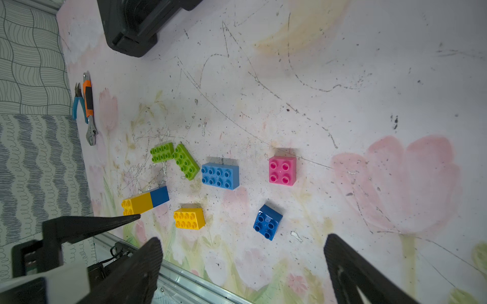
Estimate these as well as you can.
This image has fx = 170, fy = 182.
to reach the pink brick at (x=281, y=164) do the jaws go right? yes
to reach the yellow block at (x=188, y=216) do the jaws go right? no
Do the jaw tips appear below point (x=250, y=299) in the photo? no
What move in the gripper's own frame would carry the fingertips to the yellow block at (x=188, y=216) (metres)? left: 0.104; down: 0.169; forward: 0.176
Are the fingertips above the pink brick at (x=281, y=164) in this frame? no
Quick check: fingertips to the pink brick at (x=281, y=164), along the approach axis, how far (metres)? 0.126
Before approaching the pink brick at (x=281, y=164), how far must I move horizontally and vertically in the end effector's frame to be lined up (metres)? right: 0.050; down: 0.027
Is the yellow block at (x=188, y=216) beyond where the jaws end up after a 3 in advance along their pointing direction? yes
